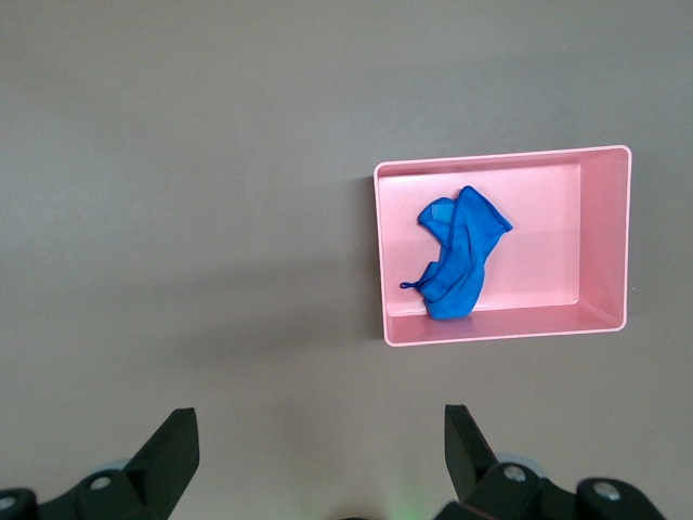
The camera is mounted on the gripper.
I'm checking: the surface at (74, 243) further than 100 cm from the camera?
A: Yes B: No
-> B
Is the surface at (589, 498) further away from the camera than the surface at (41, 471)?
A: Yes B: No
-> B
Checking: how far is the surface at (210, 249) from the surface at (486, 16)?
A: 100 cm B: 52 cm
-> B
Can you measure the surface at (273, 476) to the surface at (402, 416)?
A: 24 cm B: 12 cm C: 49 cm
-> A
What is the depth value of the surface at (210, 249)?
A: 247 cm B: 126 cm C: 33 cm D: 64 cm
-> D
